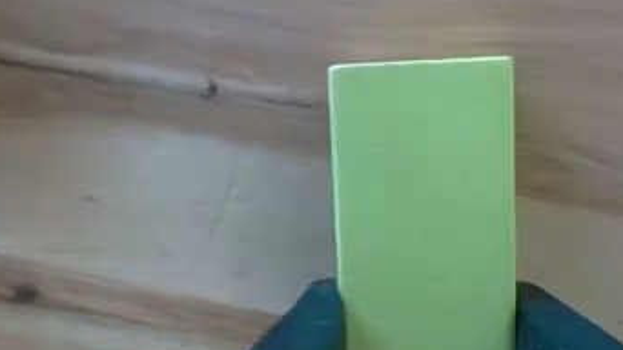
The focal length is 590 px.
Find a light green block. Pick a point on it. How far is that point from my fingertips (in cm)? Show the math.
Where the fingertips would meet: pixel (428, 314), depth ≈ 11.0 cm
Light green block: pixel (419, 113), depth ≈ 9.1 cm
Forward = object depth - fingertip depth = 9.1 - 11.0 = -1.9 cm
Right of the fingertips ≈ -0.3 cm
Down from the fingertips ≈ -3.4 cm
Total distance = sqrt(forward^2 + right^2 + down^2) = sqrt((-1.9)^2 + (-0.3)^2 + (-3.4)^2) = 3.9 cm
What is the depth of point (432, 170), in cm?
9.2
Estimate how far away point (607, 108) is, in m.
0.097
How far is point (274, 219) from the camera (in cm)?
10.9
